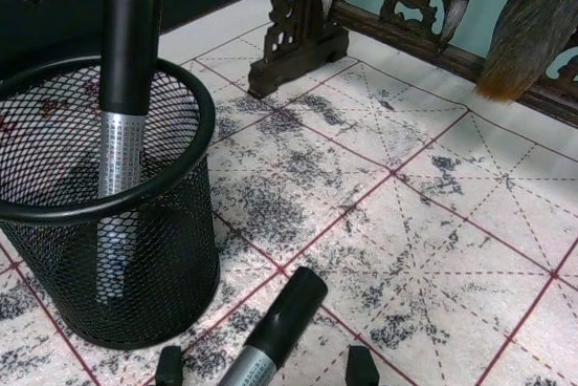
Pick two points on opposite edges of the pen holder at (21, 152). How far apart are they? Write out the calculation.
Actual span ≈ 12.1 cm
Edge pixels: (76, 59), (84, 338)
Span in the image = √((84 - 76)² + (338 - 59)²) = 279 px
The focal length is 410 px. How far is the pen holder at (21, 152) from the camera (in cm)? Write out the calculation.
Depth = focal length × actual span / span in the image = 410 × 12.1 / 279 = 17.8 cm
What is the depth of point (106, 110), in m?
0.155
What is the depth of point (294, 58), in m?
0.310
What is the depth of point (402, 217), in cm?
23.7
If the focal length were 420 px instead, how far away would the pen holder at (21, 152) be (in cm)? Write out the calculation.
Depth = focal length × actual span / span in the image = 420 × 12.1 / 279 = 18.2 cm
